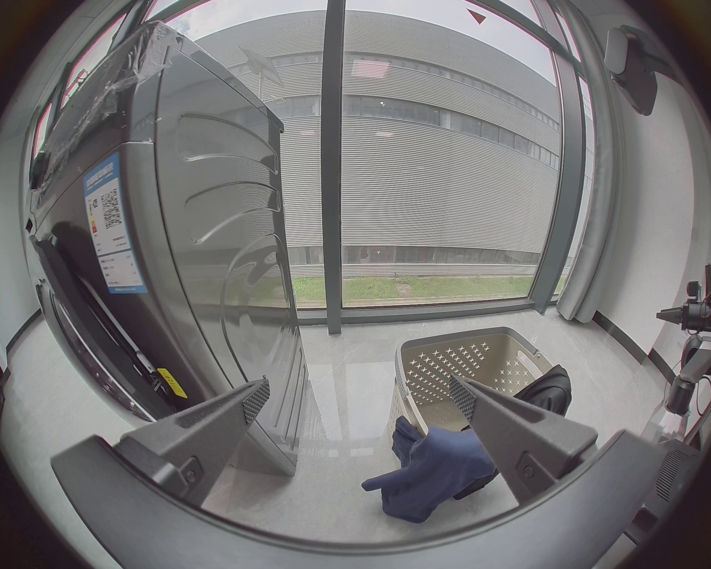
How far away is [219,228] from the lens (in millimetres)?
193

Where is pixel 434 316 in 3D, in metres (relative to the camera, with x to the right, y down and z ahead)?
(0.457, 0.185, 1.059)

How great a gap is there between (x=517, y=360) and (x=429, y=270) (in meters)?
0.672

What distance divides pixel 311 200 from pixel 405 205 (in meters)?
0.431

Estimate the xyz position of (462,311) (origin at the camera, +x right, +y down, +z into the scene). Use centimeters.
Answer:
(65.1, 16.5, 106.8)

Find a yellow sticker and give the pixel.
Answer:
(172, 383)

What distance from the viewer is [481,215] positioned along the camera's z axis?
0.889 m

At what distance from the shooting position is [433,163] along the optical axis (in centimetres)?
76.3

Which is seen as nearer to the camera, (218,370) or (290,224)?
(218,370)

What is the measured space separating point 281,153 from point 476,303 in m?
1.361

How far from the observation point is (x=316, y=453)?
45.0cm

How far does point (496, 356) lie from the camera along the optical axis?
475 millimetres

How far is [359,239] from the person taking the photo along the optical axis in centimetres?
91.3

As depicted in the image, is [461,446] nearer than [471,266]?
Yes

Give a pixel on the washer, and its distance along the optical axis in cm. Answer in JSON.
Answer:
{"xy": [214, 244], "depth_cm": 18.6}

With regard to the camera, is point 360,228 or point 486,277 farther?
point 486,277

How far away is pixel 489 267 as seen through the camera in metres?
1.041

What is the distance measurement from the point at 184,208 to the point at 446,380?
0.688 m

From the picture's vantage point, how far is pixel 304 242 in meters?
0.865

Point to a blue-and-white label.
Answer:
(112,223)
